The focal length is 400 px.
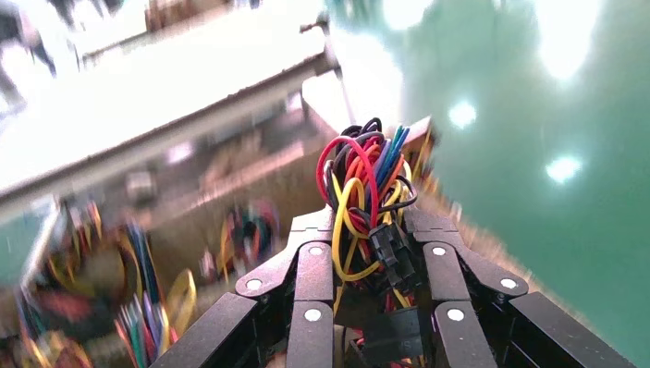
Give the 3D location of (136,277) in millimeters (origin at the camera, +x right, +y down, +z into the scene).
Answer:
(-148, 74, 320)

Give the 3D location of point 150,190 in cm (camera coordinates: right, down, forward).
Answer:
(-65.0, 2.7, 152.8)

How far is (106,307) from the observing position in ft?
0.990

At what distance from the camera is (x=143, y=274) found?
30.8 cm

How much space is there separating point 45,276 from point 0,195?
0.803 meters

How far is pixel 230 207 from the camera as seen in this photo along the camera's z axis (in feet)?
1.094

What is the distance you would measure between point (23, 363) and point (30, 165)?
890 mm

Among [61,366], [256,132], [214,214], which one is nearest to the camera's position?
[61,366]

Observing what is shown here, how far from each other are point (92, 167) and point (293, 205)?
775 mm

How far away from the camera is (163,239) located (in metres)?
0.329

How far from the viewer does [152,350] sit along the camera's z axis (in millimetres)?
179

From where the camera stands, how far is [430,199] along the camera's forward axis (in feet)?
0.886

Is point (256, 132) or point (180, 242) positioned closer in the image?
point (180, 242)

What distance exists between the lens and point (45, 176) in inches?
35.94

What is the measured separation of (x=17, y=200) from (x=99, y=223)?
30.80 inches

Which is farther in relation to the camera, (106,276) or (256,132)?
(256,132)

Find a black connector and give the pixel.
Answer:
(394,247)

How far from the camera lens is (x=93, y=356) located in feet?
0.832
